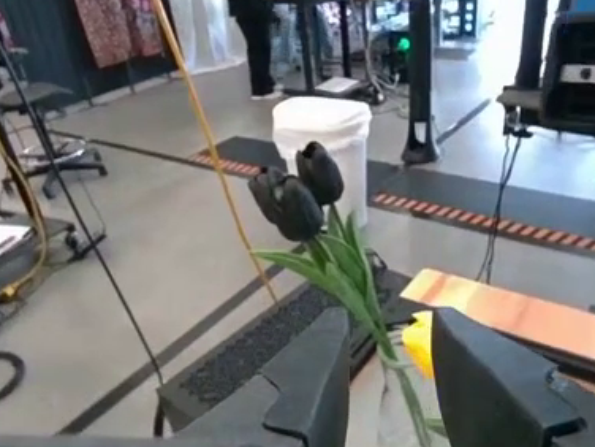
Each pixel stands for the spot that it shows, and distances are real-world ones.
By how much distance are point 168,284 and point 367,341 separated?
185.6 centimetres

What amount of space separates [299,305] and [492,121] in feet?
9.65

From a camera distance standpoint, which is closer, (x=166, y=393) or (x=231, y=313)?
(x=166, y=393)

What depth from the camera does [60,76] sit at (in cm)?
485.9

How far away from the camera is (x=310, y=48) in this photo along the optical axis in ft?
13.77

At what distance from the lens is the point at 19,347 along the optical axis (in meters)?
2.10

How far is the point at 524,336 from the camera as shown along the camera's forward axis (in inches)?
24.22

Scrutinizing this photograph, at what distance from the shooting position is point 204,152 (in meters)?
3.80

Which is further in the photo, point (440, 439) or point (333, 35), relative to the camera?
point (333, 35)

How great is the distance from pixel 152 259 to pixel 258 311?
2.455 ft

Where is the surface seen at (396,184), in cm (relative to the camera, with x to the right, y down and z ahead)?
(57.6, -22.3, 294.6)

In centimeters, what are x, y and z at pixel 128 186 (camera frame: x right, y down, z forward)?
(-107.6, -23.5, 342.7)

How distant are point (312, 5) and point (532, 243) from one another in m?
2.66

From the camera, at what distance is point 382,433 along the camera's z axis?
0.49 m

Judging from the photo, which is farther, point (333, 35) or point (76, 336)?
point (333, 35)

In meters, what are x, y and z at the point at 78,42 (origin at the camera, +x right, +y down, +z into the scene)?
(-1.978, -1.642, 4.929)

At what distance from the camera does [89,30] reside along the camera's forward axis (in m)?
4.93

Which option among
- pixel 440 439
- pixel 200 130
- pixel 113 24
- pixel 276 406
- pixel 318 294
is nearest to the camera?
pixel 276 406

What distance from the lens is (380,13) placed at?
4.35 meters

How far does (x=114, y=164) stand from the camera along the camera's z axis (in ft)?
12.48

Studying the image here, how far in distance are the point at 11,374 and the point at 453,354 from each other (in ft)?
7.29

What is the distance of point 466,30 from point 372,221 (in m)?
3.44

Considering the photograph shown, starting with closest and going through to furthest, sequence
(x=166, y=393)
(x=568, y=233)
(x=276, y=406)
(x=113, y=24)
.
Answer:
(x=276, y=406), (x=166, y=393), (x=568, y=233), (x=113, y=24)
